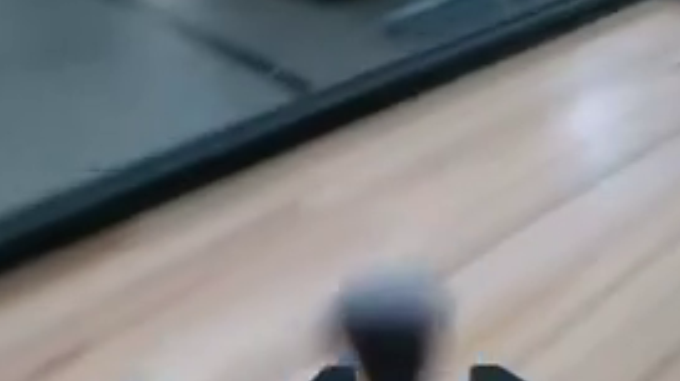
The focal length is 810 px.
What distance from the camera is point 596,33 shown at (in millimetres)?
578

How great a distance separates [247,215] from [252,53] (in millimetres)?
2335

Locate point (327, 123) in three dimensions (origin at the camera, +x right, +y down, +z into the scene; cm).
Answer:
(-0.7, -3.7, 45.8)

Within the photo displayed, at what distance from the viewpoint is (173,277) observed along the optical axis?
1.152 feet

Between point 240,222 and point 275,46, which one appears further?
point 275,46

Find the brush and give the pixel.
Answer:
(397, 349)

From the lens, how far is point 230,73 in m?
2.540

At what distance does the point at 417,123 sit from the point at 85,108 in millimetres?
2043

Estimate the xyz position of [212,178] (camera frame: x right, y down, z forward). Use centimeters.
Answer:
(-6.5, -0.6, 41.5)

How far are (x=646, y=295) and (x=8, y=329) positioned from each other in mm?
264

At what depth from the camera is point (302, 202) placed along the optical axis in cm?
39.9

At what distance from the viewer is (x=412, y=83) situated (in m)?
0.496

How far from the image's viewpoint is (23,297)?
34.0cm

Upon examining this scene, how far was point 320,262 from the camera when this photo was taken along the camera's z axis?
0.359m

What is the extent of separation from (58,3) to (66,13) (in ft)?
0.348

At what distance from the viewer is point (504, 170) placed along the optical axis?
0.422 m

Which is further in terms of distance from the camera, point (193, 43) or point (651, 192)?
point (193, 43)

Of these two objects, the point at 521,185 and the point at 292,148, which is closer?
the point at 521,185
